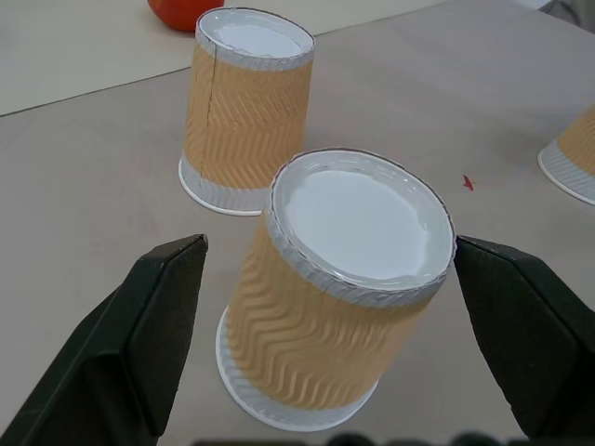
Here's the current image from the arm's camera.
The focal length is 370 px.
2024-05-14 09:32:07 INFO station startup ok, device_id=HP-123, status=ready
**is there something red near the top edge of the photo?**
yes, there is

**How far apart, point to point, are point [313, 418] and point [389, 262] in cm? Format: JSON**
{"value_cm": 7.9}

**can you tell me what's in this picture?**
a dark two-fingered gripper is reaching around an upside-down brown ridged paper cup on a grey surface, with two more similar cups and a red object farther back.

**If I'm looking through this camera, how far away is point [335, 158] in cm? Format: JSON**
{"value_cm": 11.6}

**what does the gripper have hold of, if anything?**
it seems to have the nearest upside-down cup between its fingers, though it's hard to tell if both are touching it.

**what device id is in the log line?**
HP-123

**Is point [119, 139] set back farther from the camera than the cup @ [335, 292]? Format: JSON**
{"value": true}

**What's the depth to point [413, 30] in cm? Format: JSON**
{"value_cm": 46.1}

